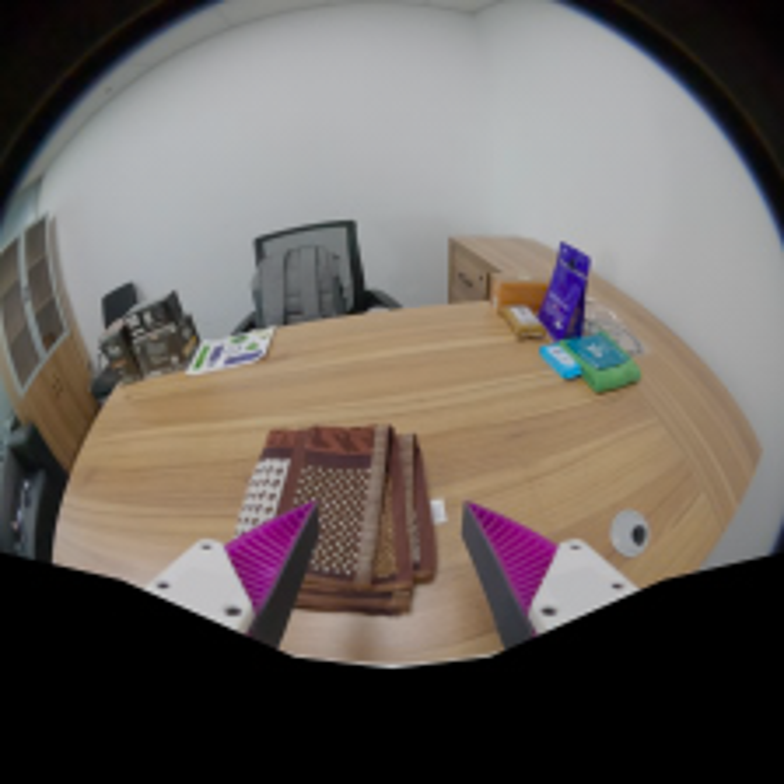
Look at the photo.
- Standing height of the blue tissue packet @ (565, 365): 0.022 metres
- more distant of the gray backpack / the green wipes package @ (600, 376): The gray backpack
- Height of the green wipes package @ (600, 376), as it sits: 0.029 metres
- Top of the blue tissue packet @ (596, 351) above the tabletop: 0.031 metres
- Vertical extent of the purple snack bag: 0.171 metres
